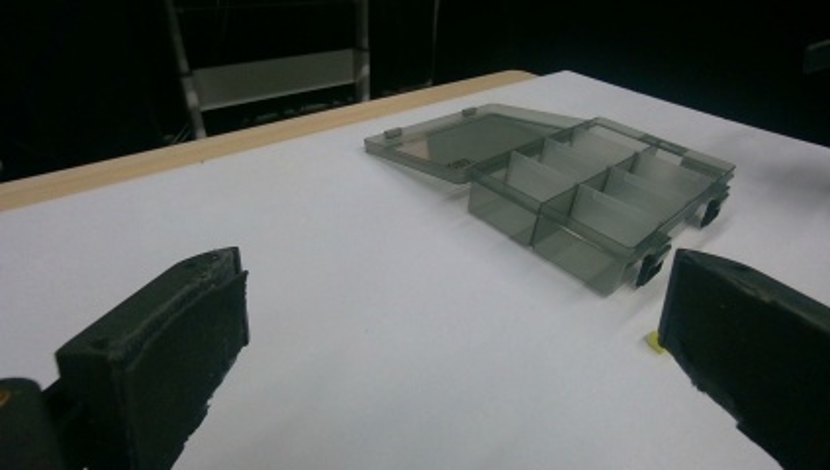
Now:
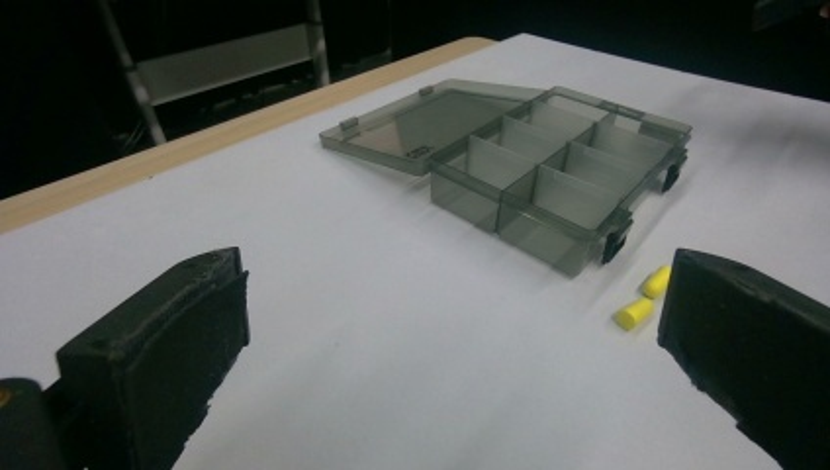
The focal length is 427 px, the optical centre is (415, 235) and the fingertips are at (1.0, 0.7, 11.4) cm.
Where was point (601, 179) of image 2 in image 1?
[641, 203]
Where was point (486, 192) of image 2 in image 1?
[526, 204]
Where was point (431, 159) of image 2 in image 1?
[473, 168]
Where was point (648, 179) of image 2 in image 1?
[689, 208]
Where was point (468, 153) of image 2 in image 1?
[508, 169]
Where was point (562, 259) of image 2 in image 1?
[596, 277]
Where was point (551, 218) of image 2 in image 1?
[590, 233]
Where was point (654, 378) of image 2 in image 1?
[681, 396]
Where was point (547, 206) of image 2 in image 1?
[586, 222]
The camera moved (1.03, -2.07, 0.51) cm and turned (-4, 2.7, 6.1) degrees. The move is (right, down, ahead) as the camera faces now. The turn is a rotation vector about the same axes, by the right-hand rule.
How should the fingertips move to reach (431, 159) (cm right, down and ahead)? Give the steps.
Same point in image 1: (473, 168)
Lens distortion: small
Without the rotation = (473, 168) rotated by (4, -2.7, -6.1) degrees = (444, 133)
Parallax in y = 133 - 159 = -26 px
Pixels from centre = 133 - 235 = -102 px
Depth = (focal length * move down - pixels from centre * move ahead) / parallax = (427 * (-2.07) - (-102) * 0.51) / (-26) = (-883.89 - (-52.02)) / (-26) = -831.87 / (-26) = 32.0 cm
Right of the camera = (x - centre x) * depth / focal length = (431 - 415) * 32.0 / 427 = 1.2 cm
Down from the camera = (y - centre y) * depth / focal length = (159 - 235) * 32.0 / 427 = -5.7 cm
From the fingertips = (right, down, depth) - fingertips = (1.2, -5.7, 32.0) - (1.0, 0.7, 11.4) = (0.2, -6.4, 20.6) cm
Between the fingers? no
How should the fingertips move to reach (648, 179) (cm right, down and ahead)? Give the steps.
Same point in image 1: (689, 208)
Lens distortion: small
Without the rotation = (689, 208) rotated by (4, -2.7, -6.1) degrees = (658, 152)
Parallax in y = 152 - 179 = -27 px
Pixels from centre = 152 - 235 = -83 px
Depth = (focal length * move down - pixels from centre * move ahead) / parallax = (427 * (-2.07) - (-83) * 0.51) / (-27) = (-883.89 - (-42.33)) / (-27) = -841.56 / (-27) = 31.2 cm
Right of the camera ~ 17.2 cm
Down from the camera ~ -4.1 cm
From the fingertips = (right, down, depth) - fingertips = (17.2, -4.1, 31.2) - (1.0, 0.7, 11.4) = (16.2, -4.8, 19.8) cm
Between the fingers? no
